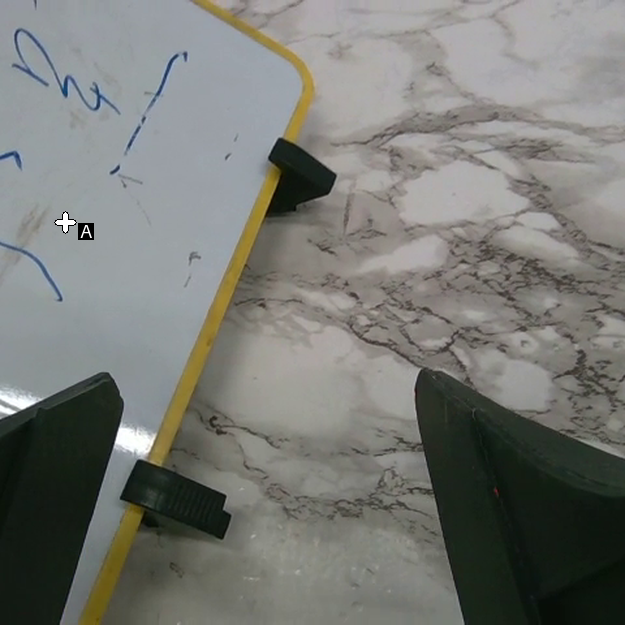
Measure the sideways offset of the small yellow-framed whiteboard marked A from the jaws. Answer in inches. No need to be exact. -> 3 in left
